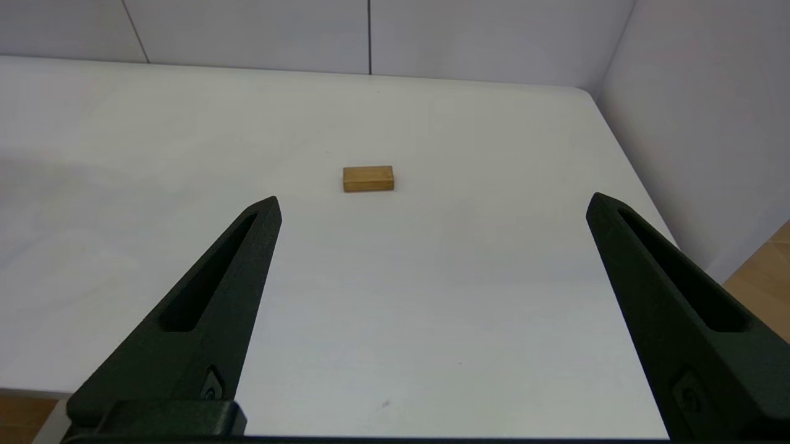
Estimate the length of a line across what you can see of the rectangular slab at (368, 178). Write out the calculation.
Actual size ≈ 5.7 cm
Edge pixels: (342, 180), (393, 177)
Size in pixels = sqrt((393 - 342)^2 + (180 - 177)^2) = 51 px
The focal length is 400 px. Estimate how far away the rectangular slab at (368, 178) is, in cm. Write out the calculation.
Depth = focal length * actual size / size in pixels = 400 * 5.7 / 51 = 44.7 cm
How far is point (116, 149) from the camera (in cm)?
51.1
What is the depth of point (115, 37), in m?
0.667
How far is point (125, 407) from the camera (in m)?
0.060
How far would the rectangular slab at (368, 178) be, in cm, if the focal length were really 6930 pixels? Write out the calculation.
Depth = focal length * actual size / size in pixels = 6930 * 5.7 / 51 = 774.5 cm
